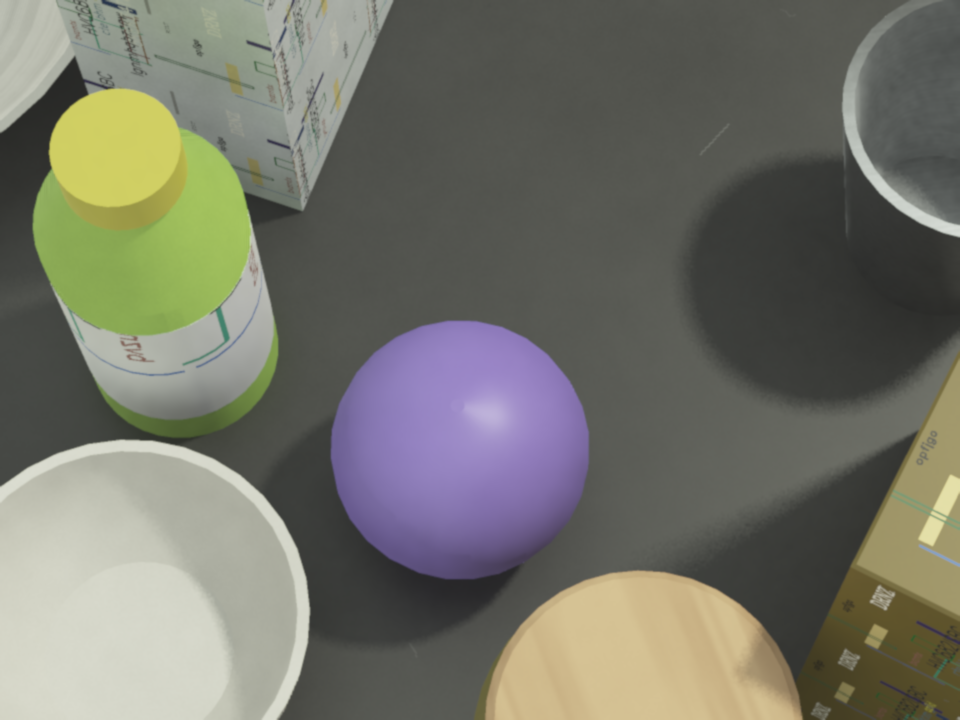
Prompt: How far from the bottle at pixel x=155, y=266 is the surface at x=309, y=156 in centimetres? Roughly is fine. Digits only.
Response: 11

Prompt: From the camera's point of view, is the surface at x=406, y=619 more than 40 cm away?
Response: yes

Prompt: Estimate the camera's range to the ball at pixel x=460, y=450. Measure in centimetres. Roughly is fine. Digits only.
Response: 59

